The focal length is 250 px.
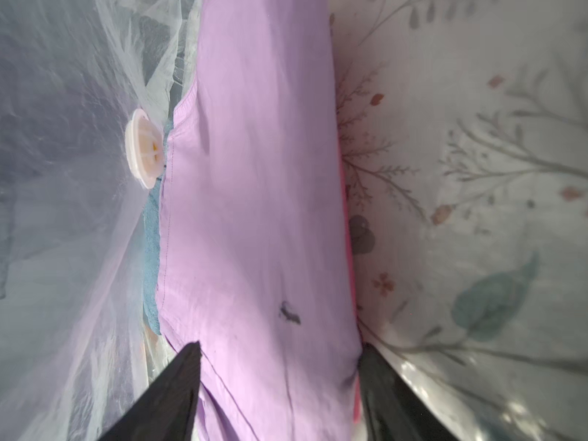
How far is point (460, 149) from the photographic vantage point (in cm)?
8.9

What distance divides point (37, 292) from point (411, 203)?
732mm

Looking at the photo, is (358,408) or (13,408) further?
(13,408)

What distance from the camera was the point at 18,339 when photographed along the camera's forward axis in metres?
0.491

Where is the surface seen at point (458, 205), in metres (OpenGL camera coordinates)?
(0.057, 0.005, -0.089)

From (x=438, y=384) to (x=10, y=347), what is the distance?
2.553 ft

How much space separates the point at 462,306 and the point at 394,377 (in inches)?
1.33

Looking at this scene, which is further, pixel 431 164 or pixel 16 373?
pixel 16 373

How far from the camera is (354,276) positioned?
12.6cm

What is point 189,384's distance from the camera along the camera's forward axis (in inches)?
3.27

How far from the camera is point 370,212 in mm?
119

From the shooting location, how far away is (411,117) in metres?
0.103

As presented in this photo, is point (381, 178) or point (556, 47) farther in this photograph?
point (381, 178)

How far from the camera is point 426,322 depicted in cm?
9.7

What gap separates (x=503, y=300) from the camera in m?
0.079

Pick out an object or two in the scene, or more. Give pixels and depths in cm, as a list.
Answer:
- vacuum bag (53, 247): 50.5 cm

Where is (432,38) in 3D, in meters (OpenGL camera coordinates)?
(0.053, 0.065, -0.097)
